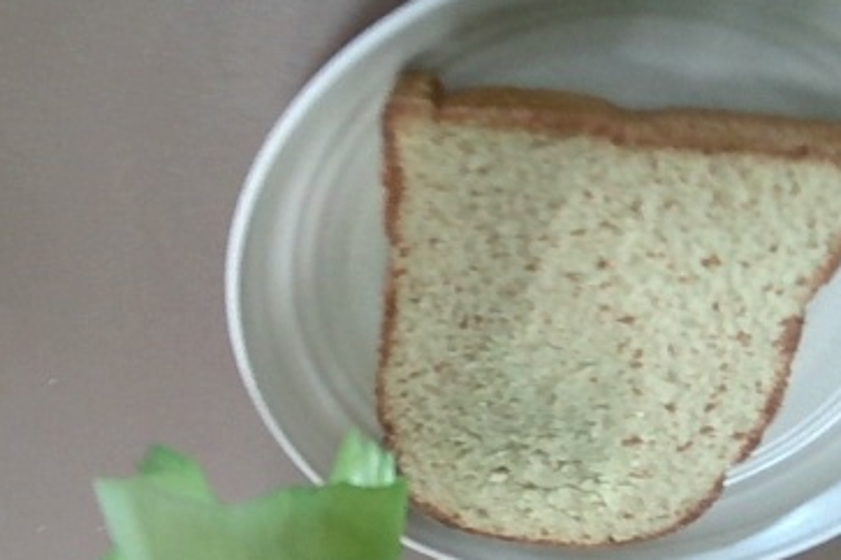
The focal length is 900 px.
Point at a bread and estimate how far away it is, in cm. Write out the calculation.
Position in the image: (610, 269)
Endpoints: (385, 296), (795, 344)
Span in pixels = sqrt((795 - 385)^2 + (344 - 296)^2) = 413 px
Actual span: about 10.7 cm
Depth = focal length * actual span / span in pixels = 900 * 10.7 / 413 = 23.3 cm
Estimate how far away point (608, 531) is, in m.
0.282
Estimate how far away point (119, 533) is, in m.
0.187
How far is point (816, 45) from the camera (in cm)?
19.0
